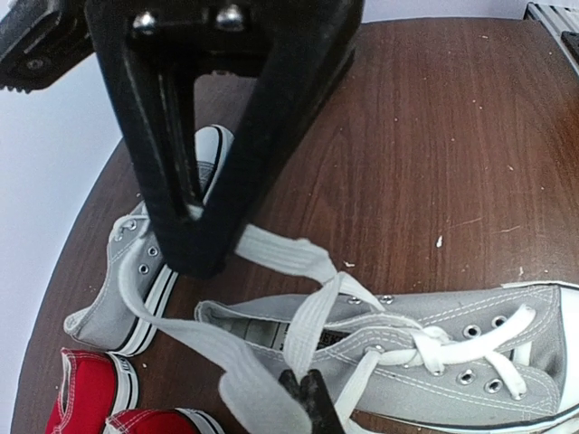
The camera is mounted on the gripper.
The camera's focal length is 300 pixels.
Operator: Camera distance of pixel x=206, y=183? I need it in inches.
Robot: about 10.7 inches
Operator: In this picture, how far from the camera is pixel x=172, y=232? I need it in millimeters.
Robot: about 72 millimeters
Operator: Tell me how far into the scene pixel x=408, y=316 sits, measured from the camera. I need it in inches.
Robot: about 5.4 inches
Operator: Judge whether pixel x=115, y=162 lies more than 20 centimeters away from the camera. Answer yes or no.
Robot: yes
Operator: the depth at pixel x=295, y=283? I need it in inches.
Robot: about 9.0 inches
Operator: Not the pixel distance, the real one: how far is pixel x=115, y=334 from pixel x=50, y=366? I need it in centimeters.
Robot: about 21.3 centimeters
